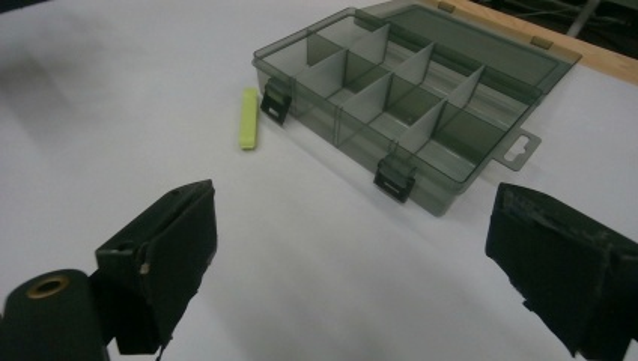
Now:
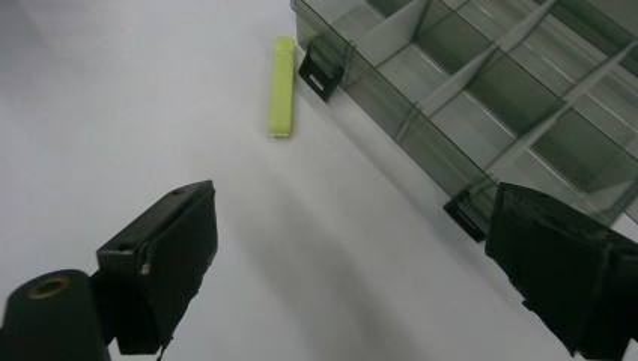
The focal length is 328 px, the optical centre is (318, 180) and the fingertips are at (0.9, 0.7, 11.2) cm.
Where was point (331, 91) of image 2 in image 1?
[284, 115]
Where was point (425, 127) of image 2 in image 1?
[347, 120]
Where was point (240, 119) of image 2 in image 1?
[217, 142]
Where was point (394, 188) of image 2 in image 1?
[337, 176]
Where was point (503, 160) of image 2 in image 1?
[421, 152]
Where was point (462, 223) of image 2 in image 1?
[389, 191]
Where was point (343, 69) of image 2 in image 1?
[290, 98]
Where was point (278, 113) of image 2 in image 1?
[245, 132]
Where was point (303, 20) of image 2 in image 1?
[261, 71]
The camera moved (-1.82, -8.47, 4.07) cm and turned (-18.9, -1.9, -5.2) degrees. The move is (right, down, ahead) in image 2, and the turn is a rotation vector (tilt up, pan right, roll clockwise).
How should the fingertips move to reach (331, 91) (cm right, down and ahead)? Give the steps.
Same point in image 1: (284, 115)
Lens distortion: small
Without the rotation = (284, 115) rotated by (18.9, 1.9, 5.2) degrees = (303, -13)
Shift in y = -13 - 91 = -104 px
Pixels from centre = -13 - 180 = -193 px
Depth = (focal length * move down - pixels from centre * move ahead) / shift = (328 * (-8.47) - (-193) * 4.07) / (-104) = (-2778.16 - (-785.51)) / (-104) = -1992.65 / (-104) = 19.2 cm
Right of the camera = (x - centre x) * depth / focal length = (331 - 318) * 19.2 / 328 = 0.8 cm
Down from the camera = (y - centre y) * depth / focal length = (91 - 180) * 19.2 / 328 = -5.2 cm
From the fingertips = (right, down, depth) - fingertips = (0.8, -5.2, 19.2) - (0.9, 0.7, 11.2) = (-0.1, -5.9, 8.0) cm
Would closing now pinch that exact spot? no
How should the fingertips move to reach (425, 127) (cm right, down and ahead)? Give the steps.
Same point in image 1: (347, 120)
Lens distortion: small
Without the rotation = (347, 120) rotated by (18.9, 1.9, 5.2) degrees = (374, 0)
Shift in y = 0 - 127 = -127 px
Pixels from centre = 0 - 180 = -180 px
Depth = (focal length * move down - pixels from centre * move ahead) / shift = (328 * (-8.47) - (-180) * 4.07) / (-127) = (-2778.16 - (-732.6)) / (-127) = -2045.56 / (-127) = 16.1 cm
Right of the camera = (x - centre x) * depth / focal length = (425 - 318) * 16.1 / 328 = 5.3 cm
Down from the camera = (y - centre y) * depth / focal length = (127 - 180) * 16.1 / 328 = -2.6 cm
From the fingertips = (right, down, depth) - fingertips = (5.3, -2.6, 16.1) - (0.9, 0.7, 11.2) = (4.4, -3.3, 4.9) cm
Would closing now pinch that exact spot? no
